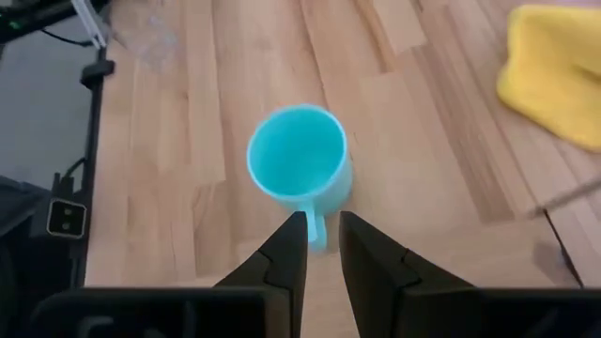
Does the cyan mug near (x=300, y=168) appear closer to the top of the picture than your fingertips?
yes
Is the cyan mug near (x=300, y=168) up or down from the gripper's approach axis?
down
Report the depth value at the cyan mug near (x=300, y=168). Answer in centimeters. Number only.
32.7
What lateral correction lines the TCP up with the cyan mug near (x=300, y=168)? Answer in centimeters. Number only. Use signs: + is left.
+1.1
